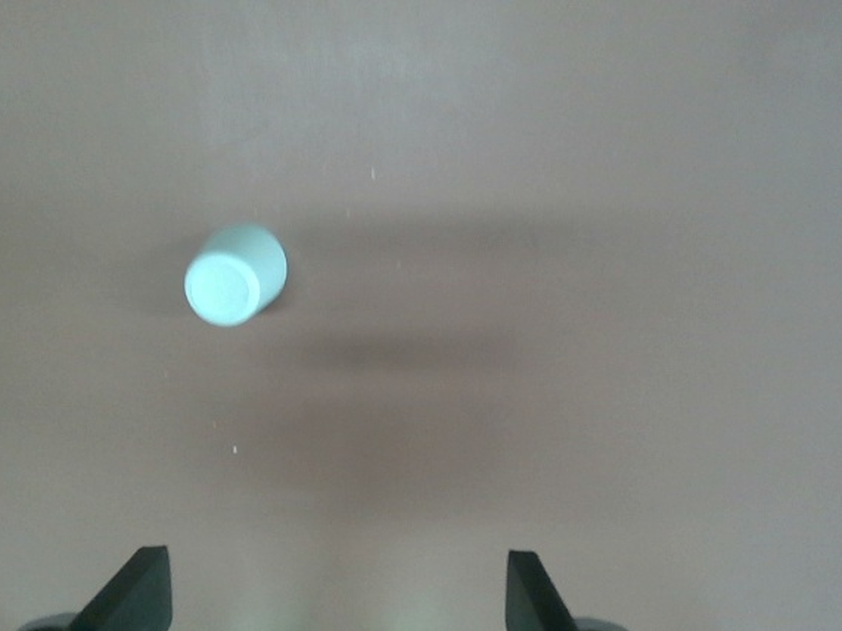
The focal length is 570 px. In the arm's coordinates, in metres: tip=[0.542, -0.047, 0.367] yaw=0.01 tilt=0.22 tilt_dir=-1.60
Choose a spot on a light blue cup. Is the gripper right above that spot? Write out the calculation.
Light blue cup: at (236, 276)
Spot straight below the gripper: (369, 287)
Offset right in the image: about -0.096 m
Offset up in the image: about 0.029 m
Image right, in the arm's axes = (cos(yaw), sin(yaw)) = (cos(0.01), sin(0.01)) = (1.000, 0.010)
Image up, in the arm's axes = (-sin(yaw), cos(yaw)) = (-0.010, 1.000)
Move = offset right * image right + offset up * image up = -0.096 * (1.000, 0.010) + 0.029 * (-0.010, 1.000) = (-0.096, 0.028) m
Target = tip + move = (0.542, -0.047) + (-0.096, 0.028) = (0.446, -0.019) m
Length of the move = sqrt((-0.096)^2 + 0.028^2) = 0.100 m
Lined up (within 0.02 m)? 0.100 >= 0.02, so no
